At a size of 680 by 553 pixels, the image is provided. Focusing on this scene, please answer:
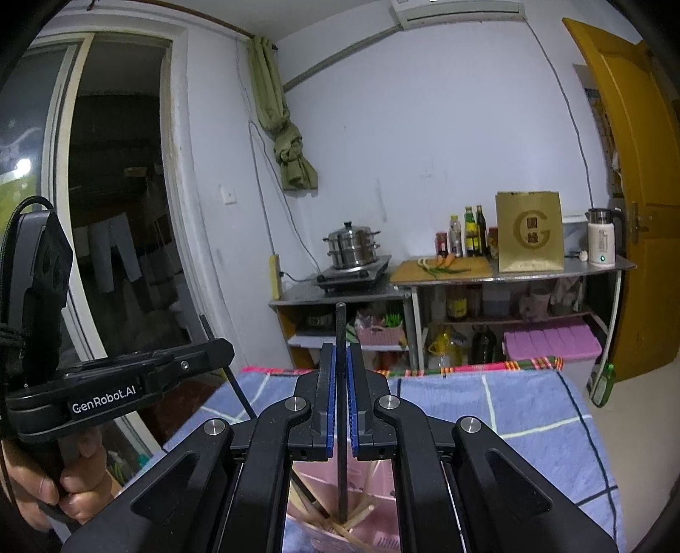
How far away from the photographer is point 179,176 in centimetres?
96.7

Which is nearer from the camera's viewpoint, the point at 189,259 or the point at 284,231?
the point at 189,259

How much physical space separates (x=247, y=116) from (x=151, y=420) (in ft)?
7.18

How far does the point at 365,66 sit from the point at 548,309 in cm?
175.5

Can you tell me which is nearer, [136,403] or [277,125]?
[136,403]

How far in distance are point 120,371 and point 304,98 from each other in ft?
6.06

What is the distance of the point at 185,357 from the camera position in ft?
0.41

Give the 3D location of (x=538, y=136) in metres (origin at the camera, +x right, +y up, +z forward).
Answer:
(1.086, 0.806, 0.928)

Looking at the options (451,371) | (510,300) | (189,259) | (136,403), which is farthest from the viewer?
(510,300)

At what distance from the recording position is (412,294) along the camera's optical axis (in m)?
1.07

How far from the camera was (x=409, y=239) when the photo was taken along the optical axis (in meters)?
1.45

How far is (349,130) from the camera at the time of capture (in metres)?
1.38

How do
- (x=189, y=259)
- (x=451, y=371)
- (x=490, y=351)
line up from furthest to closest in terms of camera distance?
(x=490, y=351), (x=189, y=259), (x=451, y=371)

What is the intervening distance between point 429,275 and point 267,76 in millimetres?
1477

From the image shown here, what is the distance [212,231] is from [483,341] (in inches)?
59.86

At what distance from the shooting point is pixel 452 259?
114.2 centimetres

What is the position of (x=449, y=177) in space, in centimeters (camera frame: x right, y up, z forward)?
(60.7, 58.6, 124.4)

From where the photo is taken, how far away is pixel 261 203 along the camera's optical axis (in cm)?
133.7

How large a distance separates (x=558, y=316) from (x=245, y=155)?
1.89 meters

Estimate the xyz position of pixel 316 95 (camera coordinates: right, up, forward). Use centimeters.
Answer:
(-14.1, 123.3, 136.6)

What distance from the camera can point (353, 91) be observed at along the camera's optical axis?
1.28 m

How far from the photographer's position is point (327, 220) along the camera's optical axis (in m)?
1.63
